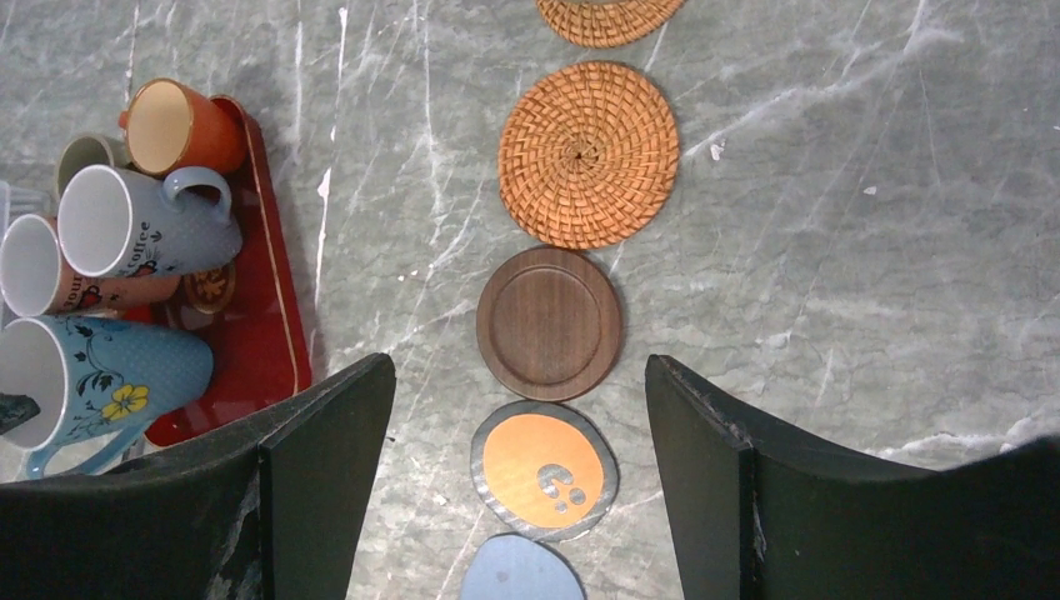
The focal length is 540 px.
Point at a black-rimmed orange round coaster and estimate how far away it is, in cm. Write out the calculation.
Position in the image: (543, 459)
Edges: (490, 415), (596, 521)
Span in the image = sqrt((596 - 490)^2 + (521 - 415)^2) = 150 px
True span ≈ 8.7 cm
Depth = focal length * true span / span in the image = 540 * 8.7 / 150 = 31.3 cm
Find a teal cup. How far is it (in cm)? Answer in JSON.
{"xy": [108, 371], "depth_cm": 33.6}
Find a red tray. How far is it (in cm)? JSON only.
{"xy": [233, 305], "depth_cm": 40.9}
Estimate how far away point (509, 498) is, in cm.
32.7
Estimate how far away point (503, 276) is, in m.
0.33
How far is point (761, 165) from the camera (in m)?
0.28
